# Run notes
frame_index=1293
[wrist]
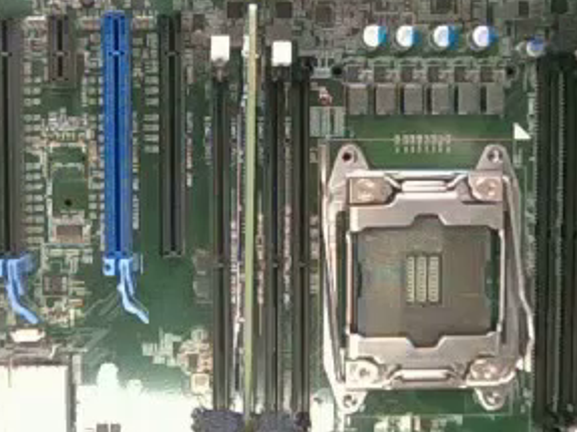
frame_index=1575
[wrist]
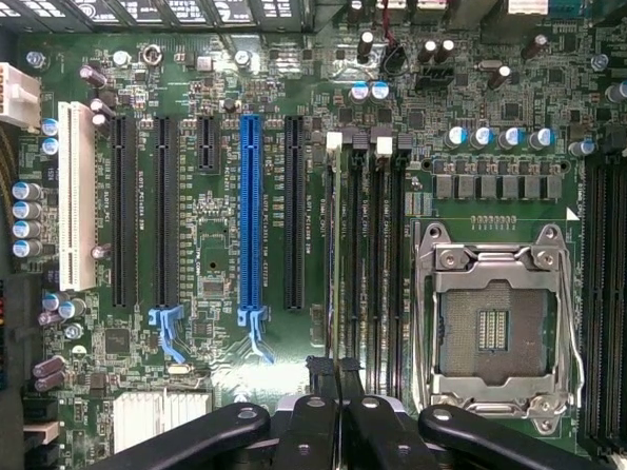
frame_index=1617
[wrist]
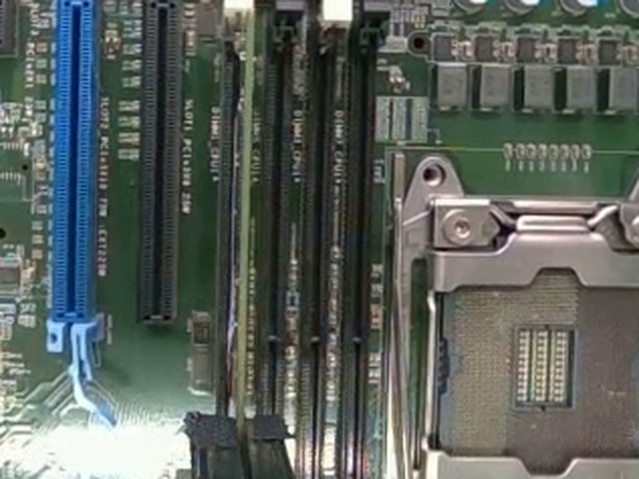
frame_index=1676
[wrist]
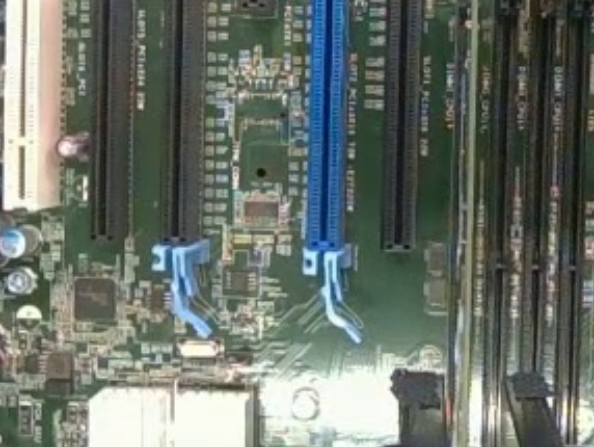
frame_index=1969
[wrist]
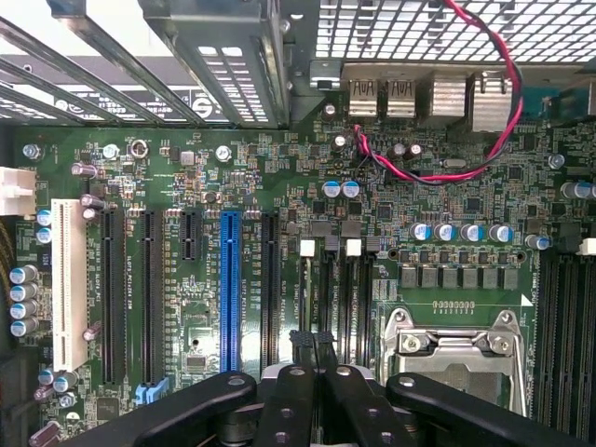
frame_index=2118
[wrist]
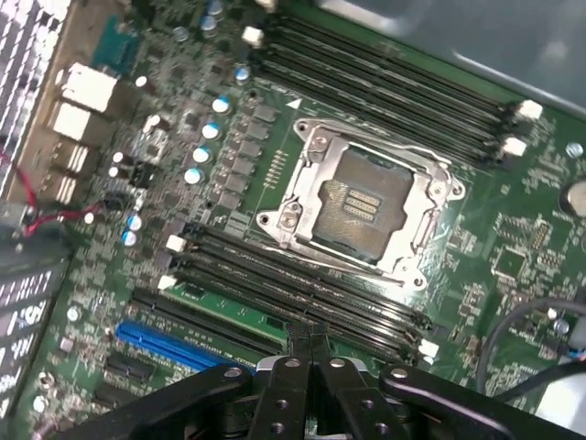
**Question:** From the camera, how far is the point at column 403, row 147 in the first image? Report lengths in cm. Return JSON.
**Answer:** {"value_cm": 30.8}

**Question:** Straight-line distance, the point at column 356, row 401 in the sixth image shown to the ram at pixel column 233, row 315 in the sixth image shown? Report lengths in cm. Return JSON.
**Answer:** {"value_cm": 10.7}

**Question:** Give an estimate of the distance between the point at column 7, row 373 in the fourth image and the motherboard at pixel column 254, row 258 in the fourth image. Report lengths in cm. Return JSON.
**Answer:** {"value_cm": 8.0}

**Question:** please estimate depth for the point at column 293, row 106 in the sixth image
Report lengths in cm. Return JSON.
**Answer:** {"value_cm": 20.1}

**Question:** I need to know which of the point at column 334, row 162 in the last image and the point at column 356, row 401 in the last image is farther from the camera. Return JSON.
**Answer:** {"value": "point at column 334, row 162 in the last image"}

